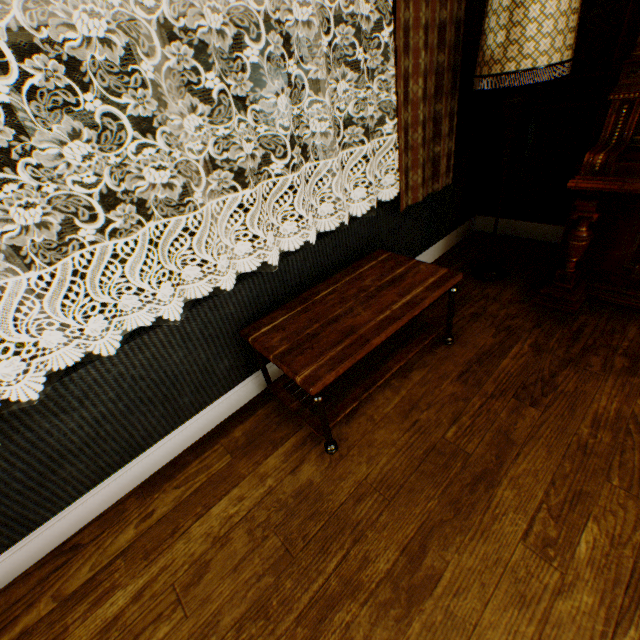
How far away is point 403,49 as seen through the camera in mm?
1851

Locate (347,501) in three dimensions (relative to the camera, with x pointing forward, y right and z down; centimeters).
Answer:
(151, 13, 86)

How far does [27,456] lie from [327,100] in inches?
90.9

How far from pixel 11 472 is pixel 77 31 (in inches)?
67.9

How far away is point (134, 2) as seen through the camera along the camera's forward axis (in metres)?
1.17

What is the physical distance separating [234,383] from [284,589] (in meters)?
1.06

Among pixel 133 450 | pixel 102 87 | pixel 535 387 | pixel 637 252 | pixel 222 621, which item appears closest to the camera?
pixel 222 621

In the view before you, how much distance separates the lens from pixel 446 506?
1.42 m

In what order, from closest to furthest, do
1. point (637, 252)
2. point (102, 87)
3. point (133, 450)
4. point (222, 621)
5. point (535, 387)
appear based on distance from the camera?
1. point (222, 621)
2. point (102, 87)
3. point (133, 450)
4. point (535, 387)
5. point (637, 252)

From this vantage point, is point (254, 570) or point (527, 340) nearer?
point (254, 570)

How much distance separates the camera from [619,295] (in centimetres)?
219

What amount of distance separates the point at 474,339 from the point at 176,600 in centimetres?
214

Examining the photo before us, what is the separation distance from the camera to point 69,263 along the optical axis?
1.54 meters

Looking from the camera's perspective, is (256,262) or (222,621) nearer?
(222,621)

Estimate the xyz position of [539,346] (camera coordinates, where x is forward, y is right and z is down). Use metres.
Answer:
(2.06, 1.41, 0.17)

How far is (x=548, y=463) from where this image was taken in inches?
58.7

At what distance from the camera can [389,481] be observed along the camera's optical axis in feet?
5.08

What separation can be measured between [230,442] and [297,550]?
71cm

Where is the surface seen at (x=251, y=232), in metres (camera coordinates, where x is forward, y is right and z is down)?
(6.11, -1.31, -1.67)

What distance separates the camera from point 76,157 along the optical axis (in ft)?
38.0

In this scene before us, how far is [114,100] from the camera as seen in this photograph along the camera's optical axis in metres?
1.44

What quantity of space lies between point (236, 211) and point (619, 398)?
7.86 ft

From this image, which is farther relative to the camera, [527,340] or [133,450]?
[527,340]
